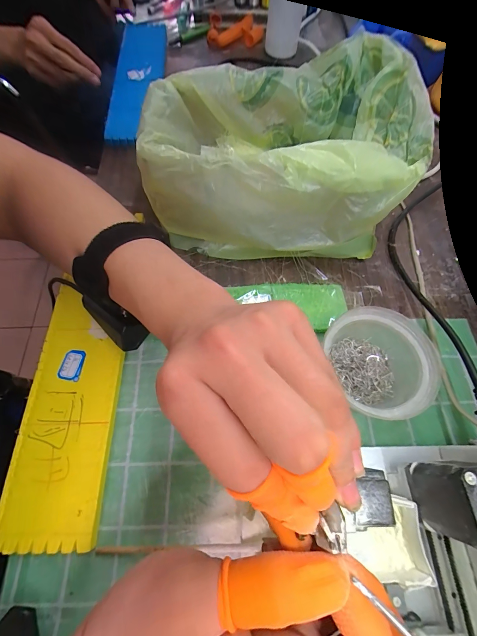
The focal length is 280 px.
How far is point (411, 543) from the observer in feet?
0.68

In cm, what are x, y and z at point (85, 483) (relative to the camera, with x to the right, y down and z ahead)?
(-13.1, 14.2, 24.1)

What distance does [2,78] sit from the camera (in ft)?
1.81

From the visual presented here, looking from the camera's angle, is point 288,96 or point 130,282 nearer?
point 130,282

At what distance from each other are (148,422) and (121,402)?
0.115ft

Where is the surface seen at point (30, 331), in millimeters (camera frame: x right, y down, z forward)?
(-757, 51, 1025)

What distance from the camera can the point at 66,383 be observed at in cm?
27.3

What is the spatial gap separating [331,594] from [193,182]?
299mm

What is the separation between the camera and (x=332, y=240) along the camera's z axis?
0.31 metres

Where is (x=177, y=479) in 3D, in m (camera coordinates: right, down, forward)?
(-0.055, 0.146, 0.253)

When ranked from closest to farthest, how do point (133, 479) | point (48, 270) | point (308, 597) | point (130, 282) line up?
point (308, 597) → point (130, 282) → point (133, 479) → point (48, 270)

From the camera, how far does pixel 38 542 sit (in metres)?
0.22

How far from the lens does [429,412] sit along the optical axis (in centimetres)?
28.2

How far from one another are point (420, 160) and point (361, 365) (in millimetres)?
213

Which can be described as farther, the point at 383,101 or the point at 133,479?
the point at 383,101

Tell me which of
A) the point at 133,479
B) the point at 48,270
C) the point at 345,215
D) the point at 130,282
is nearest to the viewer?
the point at 130,282

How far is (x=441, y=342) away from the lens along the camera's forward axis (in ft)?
1.01

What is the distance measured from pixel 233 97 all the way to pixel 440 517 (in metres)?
0.42

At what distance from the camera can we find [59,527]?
0.23m

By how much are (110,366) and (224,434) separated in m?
0.22

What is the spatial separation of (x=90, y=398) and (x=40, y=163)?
0.21 metres

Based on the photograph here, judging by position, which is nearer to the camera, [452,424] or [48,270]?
[452,424]

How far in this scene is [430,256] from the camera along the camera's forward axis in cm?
36.1
